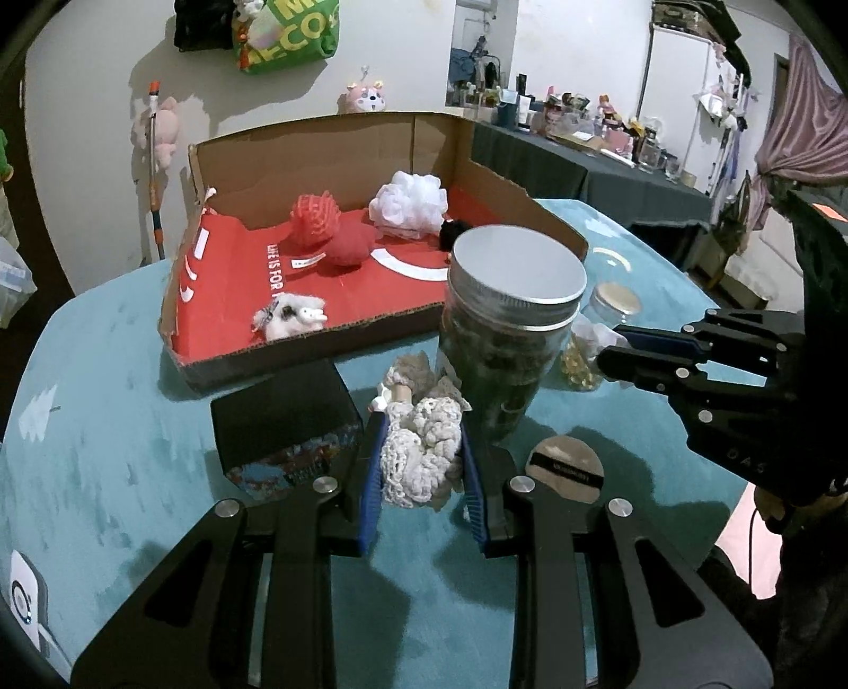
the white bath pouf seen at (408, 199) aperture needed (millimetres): 88
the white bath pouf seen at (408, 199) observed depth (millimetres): 342
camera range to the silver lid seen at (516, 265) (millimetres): 119
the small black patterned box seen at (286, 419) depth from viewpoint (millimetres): 131
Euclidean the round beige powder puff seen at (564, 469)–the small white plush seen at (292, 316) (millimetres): 225
